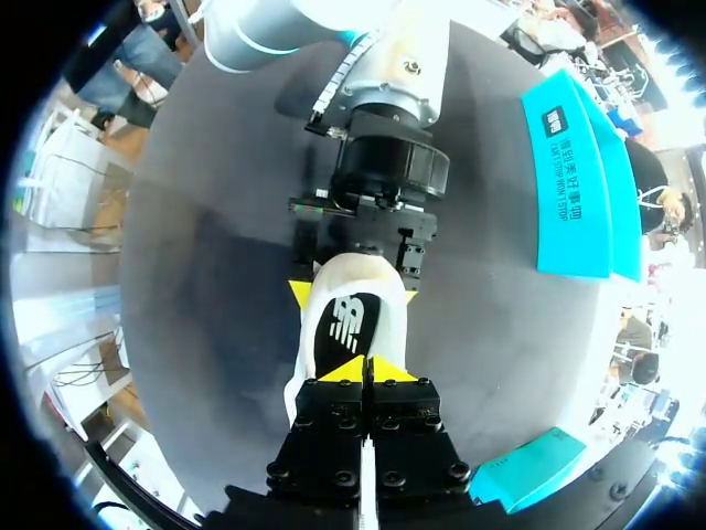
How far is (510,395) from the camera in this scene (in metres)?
0.314

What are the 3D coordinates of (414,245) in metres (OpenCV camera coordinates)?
(0.043, -0.024, 0.216)

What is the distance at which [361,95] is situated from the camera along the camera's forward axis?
0.150m

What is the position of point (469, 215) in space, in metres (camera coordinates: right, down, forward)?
(0.132, -0.073, 0.279)

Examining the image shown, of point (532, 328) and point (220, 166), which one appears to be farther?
point (532, 328)

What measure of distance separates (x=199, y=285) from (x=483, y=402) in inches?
17.32

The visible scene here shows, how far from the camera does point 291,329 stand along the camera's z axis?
242 millimetres

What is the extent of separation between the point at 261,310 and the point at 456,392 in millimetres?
283

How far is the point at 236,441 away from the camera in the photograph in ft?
0.750

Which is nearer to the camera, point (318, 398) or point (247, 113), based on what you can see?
point (318, 398)

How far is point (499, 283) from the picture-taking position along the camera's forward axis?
11.53 inches

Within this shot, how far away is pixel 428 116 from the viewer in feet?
0.555

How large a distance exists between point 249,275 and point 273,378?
12.4 cm

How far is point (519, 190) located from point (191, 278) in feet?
1.558

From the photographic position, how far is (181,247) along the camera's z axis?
0.211 m

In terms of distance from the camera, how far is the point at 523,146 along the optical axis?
30.0cm

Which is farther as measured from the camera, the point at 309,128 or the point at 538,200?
the point at 538,200

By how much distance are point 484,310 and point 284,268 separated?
0.861ft

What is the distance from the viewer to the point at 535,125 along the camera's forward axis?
11.01 inches

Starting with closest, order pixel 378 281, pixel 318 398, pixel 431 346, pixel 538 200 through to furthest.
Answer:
1. pixel 318 398
2. pixel 378 281
3. pixel 431 346
4. pixel 538 200

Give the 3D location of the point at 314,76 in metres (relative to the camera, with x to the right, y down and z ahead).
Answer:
(-0.075, -0.269, 0.231)

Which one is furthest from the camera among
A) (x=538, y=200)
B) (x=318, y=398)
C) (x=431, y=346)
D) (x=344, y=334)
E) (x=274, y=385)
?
(x=538, y=200)

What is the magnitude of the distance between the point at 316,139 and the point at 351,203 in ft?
0.403
